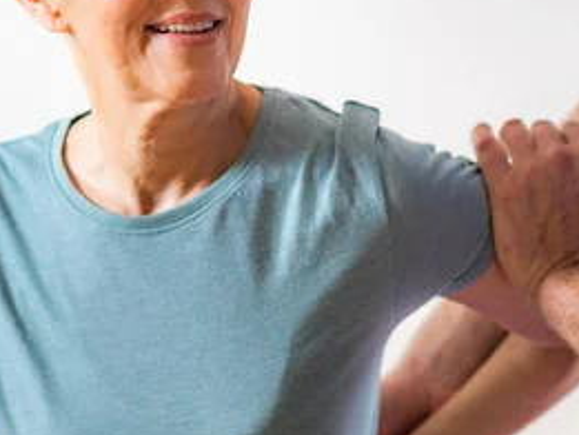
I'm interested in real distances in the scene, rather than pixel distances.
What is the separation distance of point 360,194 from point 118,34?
0.26 meters

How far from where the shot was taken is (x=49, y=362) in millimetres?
1534

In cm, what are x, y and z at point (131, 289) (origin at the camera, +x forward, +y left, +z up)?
(153, 14, -6)

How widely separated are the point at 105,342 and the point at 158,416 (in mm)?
82

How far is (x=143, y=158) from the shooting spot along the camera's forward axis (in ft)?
5.09

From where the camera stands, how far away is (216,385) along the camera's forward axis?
1501 mm

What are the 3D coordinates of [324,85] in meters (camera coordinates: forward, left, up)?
(3.16, -0.07, 0.25)

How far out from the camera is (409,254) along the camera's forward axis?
1528mm

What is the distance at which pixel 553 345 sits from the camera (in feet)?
5.76

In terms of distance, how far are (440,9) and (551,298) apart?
1673 mm

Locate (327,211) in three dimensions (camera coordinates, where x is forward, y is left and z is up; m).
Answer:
(1.52, -0.03, 0.00)

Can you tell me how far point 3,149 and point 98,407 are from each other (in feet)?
0.91

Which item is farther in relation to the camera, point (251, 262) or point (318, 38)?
point (318, 38)

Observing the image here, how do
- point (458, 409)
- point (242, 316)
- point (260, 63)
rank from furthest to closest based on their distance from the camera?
point (260, 63) → point (458, 409) → point (242, 316)

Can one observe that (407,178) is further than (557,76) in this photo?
No

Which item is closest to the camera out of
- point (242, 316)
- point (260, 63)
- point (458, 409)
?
point (242, 316)

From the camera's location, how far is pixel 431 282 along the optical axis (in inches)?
61.4

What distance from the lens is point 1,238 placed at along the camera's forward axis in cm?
156

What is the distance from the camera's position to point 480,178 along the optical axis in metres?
1.59

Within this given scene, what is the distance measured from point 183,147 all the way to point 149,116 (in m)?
0.05

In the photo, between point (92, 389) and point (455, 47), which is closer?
point (92, 389)

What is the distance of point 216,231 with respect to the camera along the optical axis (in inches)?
59.9

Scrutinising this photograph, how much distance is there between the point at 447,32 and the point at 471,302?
5.08ft
